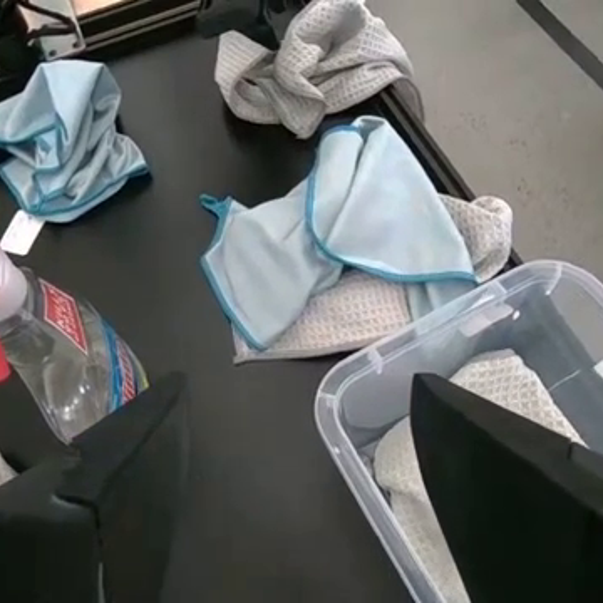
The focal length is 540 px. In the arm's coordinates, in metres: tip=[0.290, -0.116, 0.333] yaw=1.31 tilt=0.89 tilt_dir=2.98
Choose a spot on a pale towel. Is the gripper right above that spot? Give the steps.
Pale towel: pixel (508, 384)
Spot straight below the gripper: (315, 556)
Offset right in the picture ≈ 0.132 m
Offset up in the picture ≈ 0.094 m
Picture right, in the arm's axes = (cos(yaw), sin(yaw)) = (cos(1.31), sin(1.31)) = (0.258, 0.966)
Picture up, in the arm's axes = (-sin(yaw), cos(yaw)) = (-0.966, 0.258)
Move = offset right * picture right + offset up * picture up = 0.132 * (0.258, 0.966) + 0.094 * (-0.966, 0.258) = (-0.057, 0.152) m
New position = tip + move = (0.290, -0.116) + (-0.057, 0.152) = (0.233, 0.036) m
Length of the move = sqrt((-0.057)^2 + 0.152^2) = 0.162 m
Lined up (within 0.02 m)? 0.162 >= 0.02, so no
